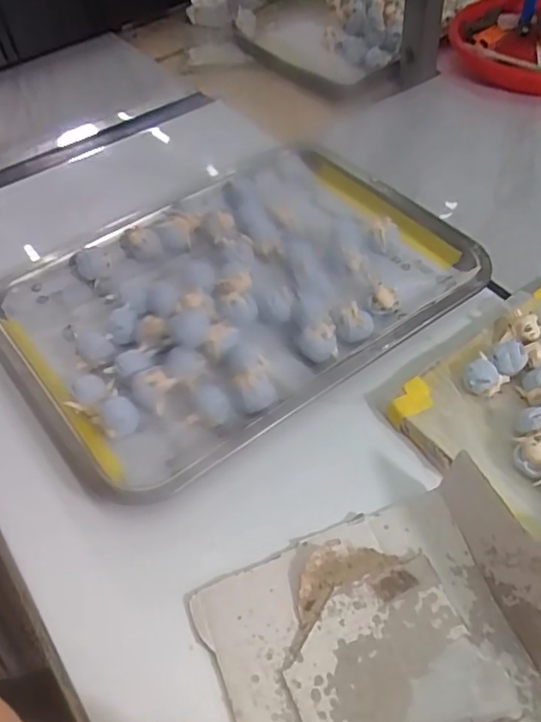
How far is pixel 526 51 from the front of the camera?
73.5 centimetres

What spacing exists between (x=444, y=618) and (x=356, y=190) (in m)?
0.394

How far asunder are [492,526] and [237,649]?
155 mm

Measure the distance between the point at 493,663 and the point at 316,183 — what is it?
1.475ft

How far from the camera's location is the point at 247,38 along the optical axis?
887 millimetres

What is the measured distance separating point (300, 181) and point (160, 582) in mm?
410

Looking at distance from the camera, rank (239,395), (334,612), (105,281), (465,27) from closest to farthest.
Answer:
(334,612) < (239,395) < (105,281) < (465,27)

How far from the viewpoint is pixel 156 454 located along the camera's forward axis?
1.339 feet

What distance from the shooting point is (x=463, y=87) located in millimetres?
694

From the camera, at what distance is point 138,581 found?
0.350 m

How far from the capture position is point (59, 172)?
2.211ft

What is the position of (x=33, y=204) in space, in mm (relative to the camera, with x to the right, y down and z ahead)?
(-257, -167, 670)

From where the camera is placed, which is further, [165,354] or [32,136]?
[32,136]

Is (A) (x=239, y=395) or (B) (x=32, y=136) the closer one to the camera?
(A) (x=239, y=395)

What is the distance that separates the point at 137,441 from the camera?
412 millimetres

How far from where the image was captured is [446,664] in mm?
303

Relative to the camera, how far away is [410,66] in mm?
729

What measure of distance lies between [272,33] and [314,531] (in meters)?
0.769

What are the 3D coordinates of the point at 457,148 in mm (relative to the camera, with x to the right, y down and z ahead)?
(190, -215, 624)

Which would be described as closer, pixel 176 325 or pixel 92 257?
pixel 176 325

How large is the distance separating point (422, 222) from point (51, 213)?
0.409 m

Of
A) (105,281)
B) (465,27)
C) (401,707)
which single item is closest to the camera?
(401,707)

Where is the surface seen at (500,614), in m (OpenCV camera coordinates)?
(0.127, 0.140, 0.319)
